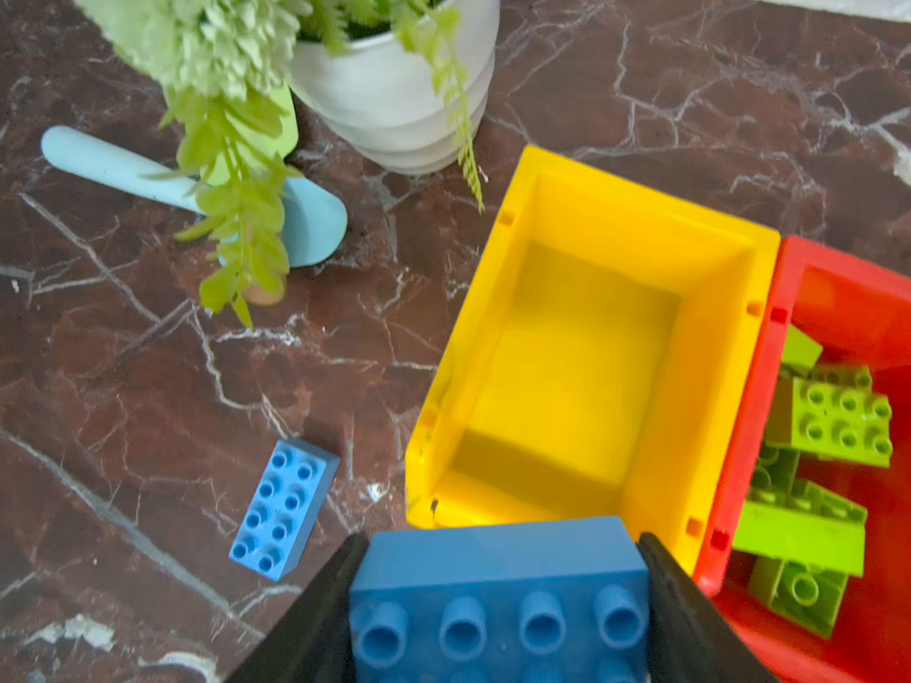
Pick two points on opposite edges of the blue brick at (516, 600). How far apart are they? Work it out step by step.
Physical span ≈ 5.6 cm
Edge pixels: (350, 600), (649, 600)
Span in the image = 649 - 350 = 299 px
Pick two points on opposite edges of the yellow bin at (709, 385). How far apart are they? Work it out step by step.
Physical span ≈ 12.2 cm
Edge pixels: (453, 331), (738, 407)
Span in the image = sqrt((738 - 453)^2 + (407 - 331)^2) = 295 px
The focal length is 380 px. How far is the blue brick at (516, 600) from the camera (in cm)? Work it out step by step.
Distance = focal length * physical span / span in the image = 380 * 5.6 / 299 = 7.1 cm
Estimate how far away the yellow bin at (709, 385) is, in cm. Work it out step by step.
Distance = focal length * physical span / span in the image = 380 * 12.2 / 295 = 15.7 cm
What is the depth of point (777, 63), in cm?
26.3
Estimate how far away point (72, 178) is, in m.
0.27
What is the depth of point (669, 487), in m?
0.17
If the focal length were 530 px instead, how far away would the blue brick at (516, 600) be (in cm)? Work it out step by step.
Distance = focal length * physical span / span in the image = 530 * 5.6 / 299 = 9.9 cm
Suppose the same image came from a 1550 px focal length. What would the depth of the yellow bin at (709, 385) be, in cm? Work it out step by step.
Distance = focal length * physical span / span in the image = 1550 * 12.2 / 295 = 64.1 cm
